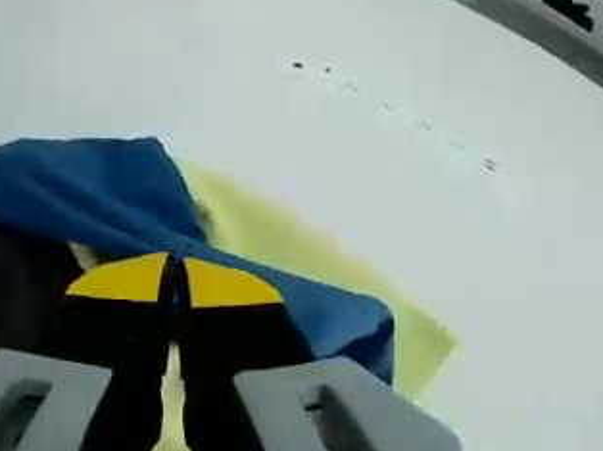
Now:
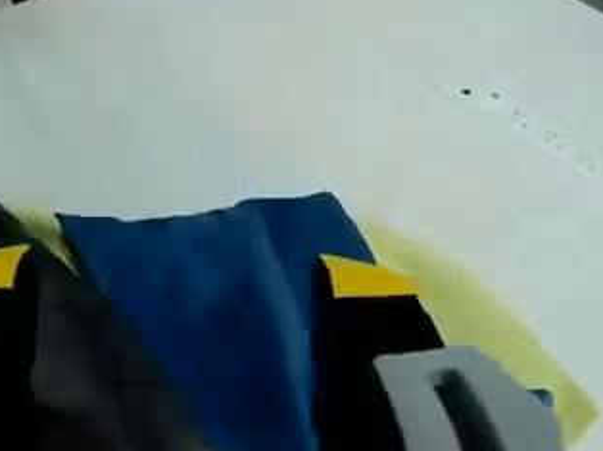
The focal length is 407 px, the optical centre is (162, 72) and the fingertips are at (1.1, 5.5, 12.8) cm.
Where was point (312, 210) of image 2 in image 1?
[138, 152]
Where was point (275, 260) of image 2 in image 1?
[107, 195]
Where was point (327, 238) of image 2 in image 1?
[151, 177]
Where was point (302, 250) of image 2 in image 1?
[131, 188]
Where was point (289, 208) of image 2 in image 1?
[119, 150]
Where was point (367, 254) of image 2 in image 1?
[184, 191]
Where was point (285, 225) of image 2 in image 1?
[116, 165]
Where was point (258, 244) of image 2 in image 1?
[92, 181]
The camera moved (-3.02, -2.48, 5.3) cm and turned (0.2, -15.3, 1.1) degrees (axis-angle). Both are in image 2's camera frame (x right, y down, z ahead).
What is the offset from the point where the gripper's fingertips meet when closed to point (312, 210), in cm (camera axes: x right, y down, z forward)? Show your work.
In image 1: (138, 152)
Lens distortion: too large to triangulate
Depth by eye ≈ 19.0 cm
Right of the camera ≈ 7.7 cm
Down from the camera ≈ 7.1 cm
From the fingertips = (right, down, depth) - fingertips = (7.7, 7.1, 19.0) - (1.1, 5.5, 12.8) = (6.6, 1.6, 6.2) cm
Between the fingers? no
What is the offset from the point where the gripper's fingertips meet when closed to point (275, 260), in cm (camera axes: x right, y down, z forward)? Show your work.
In image 1: (107, 195)
Lens distortion: too large to triangulate
Depth by eye ≈ 16.1 cm
Right of the camera ≈ 5.0 cm
Down from the camera ≈ 8.3 cm
From the fingertips = (right, down, depth) - fingertips = (5.0, 8.3, 16.1) - (1.1, 5.5, 12.8) = (3.9, 2.8, 3.3) cm
Between the fingers? no
